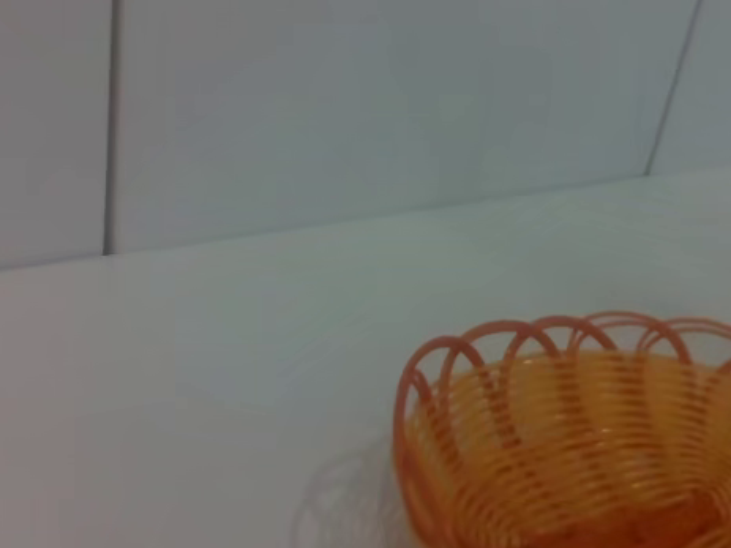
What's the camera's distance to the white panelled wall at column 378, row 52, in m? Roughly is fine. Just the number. 0.48
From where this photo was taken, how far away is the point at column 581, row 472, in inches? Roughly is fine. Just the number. 14
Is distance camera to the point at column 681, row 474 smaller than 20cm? no
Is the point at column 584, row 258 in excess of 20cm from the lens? yes
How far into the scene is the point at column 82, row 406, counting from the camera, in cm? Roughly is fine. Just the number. 35
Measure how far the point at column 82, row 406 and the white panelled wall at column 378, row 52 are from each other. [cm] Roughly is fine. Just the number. 23
